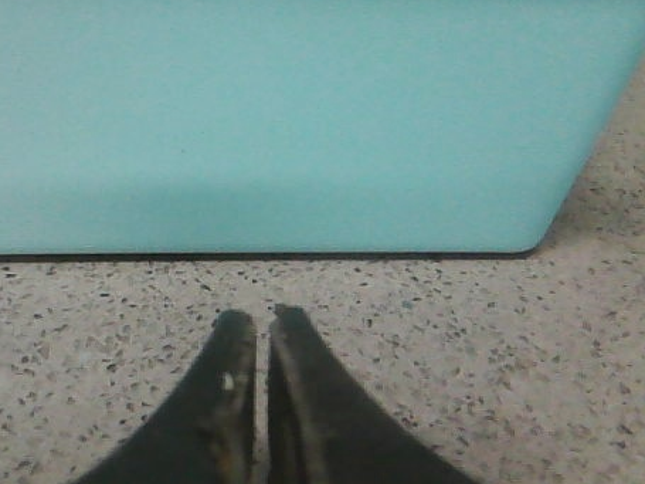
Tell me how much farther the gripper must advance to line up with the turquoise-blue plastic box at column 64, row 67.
61 millimeters more.

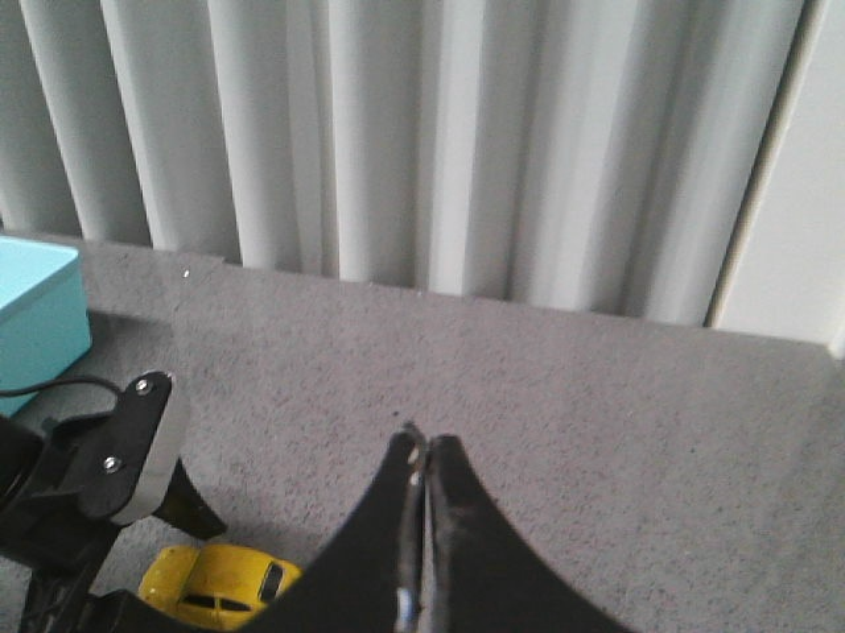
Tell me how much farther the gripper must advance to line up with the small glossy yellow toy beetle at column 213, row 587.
204 millimeters more.

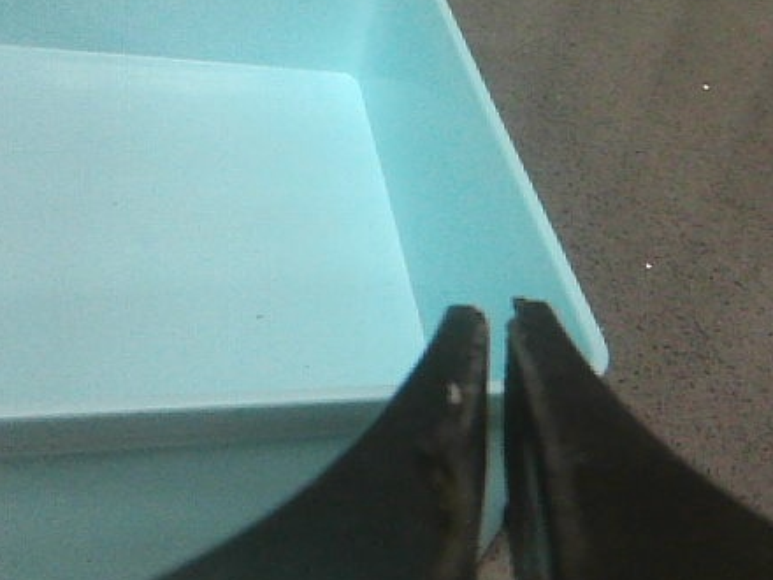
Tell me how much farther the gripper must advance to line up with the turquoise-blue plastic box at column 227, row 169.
282 millimeters more.

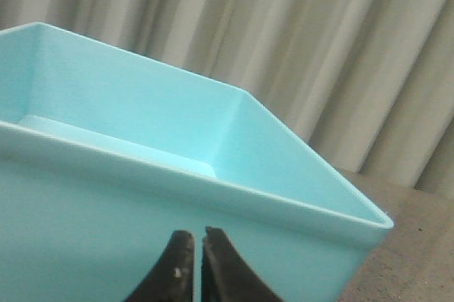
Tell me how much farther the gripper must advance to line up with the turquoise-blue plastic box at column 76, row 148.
60 millimeters more.

